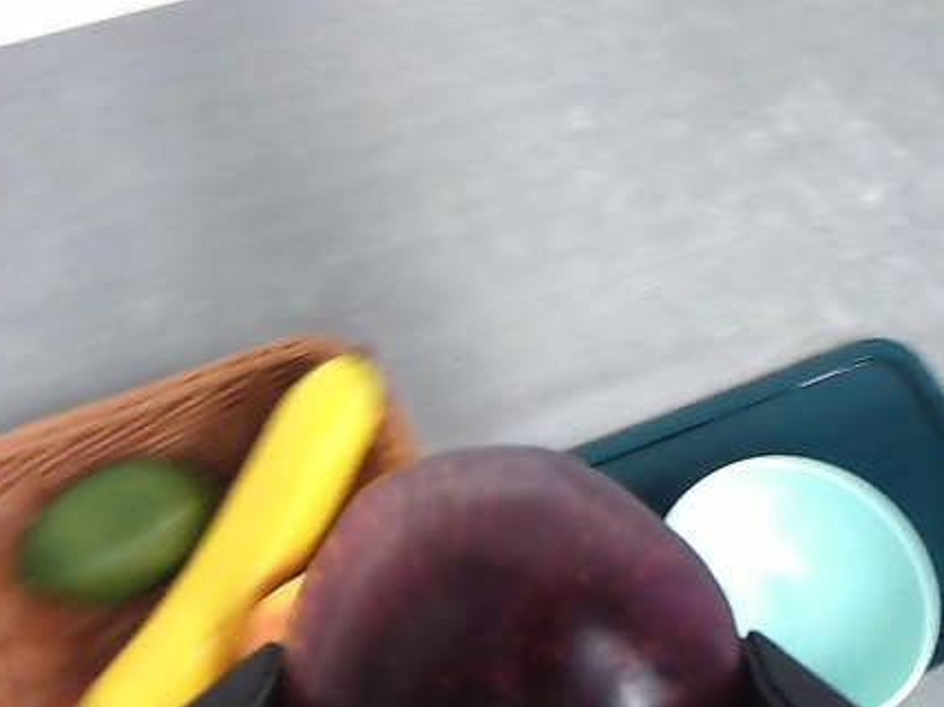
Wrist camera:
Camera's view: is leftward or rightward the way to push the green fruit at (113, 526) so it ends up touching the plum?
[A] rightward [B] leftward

A

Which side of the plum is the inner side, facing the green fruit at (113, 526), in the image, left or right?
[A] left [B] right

A

